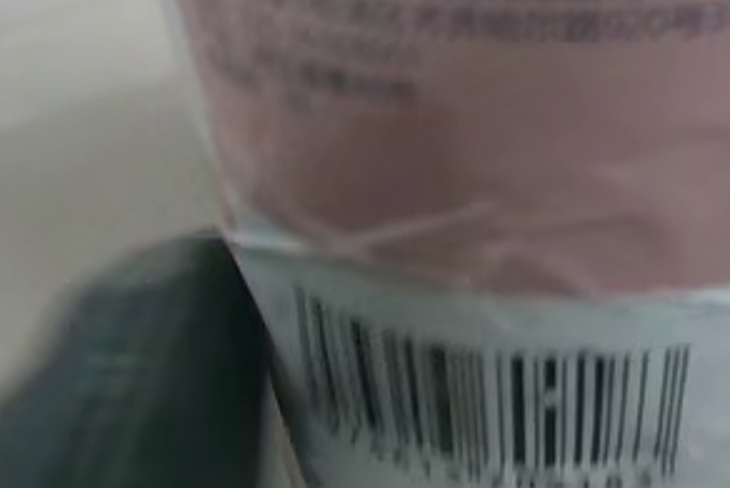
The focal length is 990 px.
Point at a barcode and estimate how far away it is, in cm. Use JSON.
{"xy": [528, 414], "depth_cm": 6.3}
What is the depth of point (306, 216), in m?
0.062
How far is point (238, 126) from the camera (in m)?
0.062
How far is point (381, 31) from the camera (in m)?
0.054
